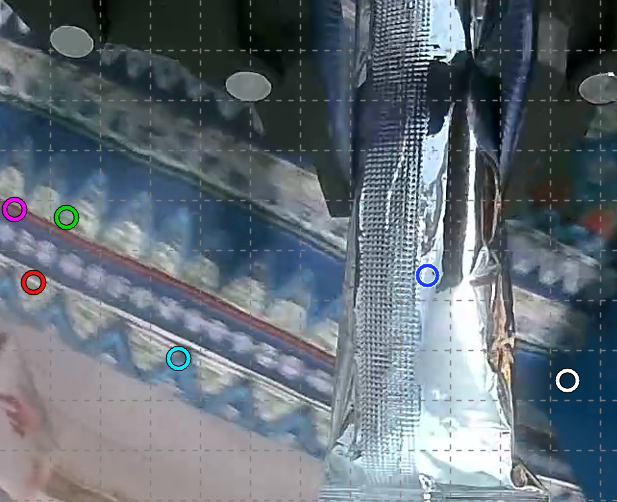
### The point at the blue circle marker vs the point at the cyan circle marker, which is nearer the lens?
The point at the blue circle marker

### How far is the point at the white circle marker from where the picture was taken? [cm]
29.9 centimetres

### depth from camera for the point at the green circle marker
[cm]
29.4 centimetres

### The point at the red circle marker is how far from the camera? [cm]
29.2 centimetres

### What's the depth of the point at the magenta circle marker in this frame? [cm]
29.0 centimetres

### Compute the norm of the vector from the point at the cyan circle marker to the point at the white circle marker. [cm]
21.1 centimetres

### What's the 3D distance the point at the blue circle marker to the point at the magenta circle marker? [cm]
26.1 centimetres

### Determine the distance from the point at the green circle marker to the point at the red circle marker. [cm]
3.8 centimetres

